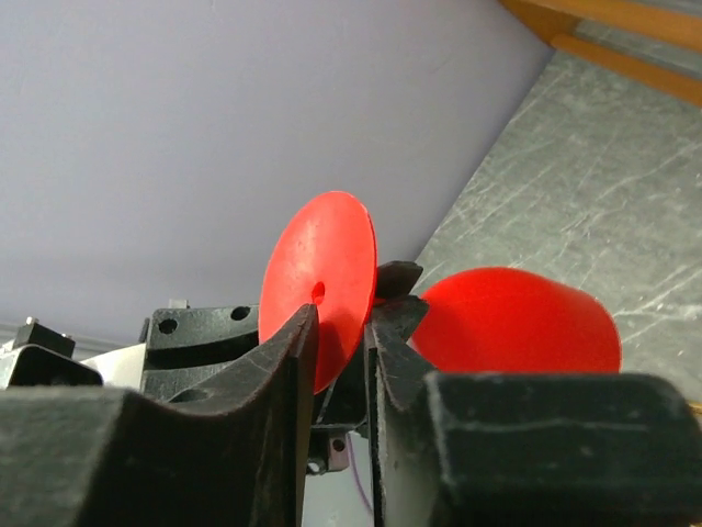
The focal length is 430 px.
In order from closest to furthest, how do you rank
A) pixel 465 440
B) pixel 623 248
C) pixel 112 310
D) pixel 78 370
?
pixel 465 440
pixel 78 370
pixel 623 248
pixel 112 310

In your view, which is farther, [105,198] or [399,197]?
[399,197]

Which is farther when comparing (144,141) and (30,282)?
(30,282)

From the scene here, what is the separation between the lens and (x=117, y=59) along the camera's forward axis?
1.692ft

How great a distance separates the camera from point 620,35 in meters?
0.56

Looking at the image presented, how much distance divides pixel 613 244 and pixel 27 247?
775 millimetres

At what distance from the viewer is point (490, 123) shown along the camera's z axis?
27.64 inches

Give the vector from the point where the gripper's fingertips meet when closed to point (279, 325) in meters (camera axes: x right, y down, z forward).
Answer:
(-0.028, 0.009, 0.019)

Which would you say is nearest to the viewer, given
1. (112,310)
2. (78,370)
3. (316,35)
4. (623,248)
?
(78,370)

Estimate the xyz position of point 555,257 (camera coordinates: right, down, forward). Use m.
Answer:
(0.251, -0.004, 0.549)

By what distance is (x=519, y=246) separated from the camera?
0.60 m

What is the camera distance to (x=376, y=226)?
0.75 meters

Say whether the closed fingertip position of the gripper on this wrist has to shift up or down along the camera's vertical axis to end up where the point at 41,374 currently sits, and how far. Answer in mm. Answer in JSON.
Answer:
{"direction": "down", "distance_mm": 28}

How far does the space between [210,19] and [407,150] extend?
0.33m

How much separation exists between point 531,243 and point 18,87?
669 mm

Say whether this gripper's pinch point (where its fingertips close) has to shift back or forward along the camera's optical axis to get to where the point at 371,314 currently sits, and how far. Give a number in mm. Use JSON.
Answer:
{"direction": "back", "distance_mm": 19}

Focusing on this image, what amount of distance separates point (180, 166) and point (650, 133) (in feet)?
1.97

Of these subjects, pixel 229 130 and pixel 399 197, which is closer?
pixel 229 130

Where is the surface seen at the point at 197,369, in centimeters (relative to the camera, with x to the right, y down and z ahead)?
(-7.0, 4.7, 18.5)

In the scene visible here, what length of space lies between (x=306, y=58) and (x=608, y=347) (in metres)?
0.52

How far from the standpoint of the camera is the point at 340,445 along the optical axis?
208 millimetres

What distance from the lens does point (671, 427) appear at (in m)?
0.03

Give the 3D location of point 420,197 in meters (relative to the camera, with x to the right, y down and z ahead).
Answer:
(0.106, -0.109, 0.743)

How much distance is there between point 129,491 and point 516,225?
638mm

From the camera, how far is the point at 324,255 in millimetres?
157

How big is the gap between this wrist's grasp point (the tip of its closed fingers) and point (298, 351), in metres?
0.05

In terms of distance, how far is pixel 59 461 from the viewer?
0.099 ft
